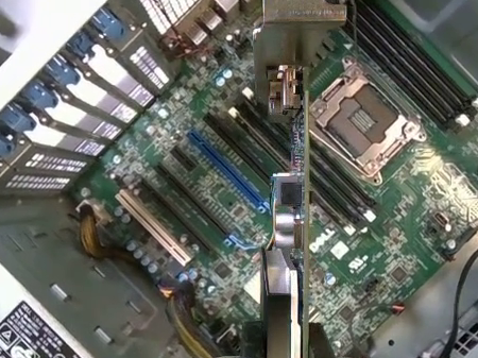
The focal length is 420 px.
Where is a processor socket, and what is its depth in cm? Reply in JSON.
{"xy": [355, 121], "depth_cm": 36.9}
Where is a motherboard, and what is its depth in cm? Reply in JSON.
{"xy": [183, 181], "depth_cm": 37.4}
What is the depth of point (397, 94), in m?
0.370
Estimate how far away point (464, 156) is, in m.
0.371
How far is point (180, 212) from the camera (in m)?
0.373
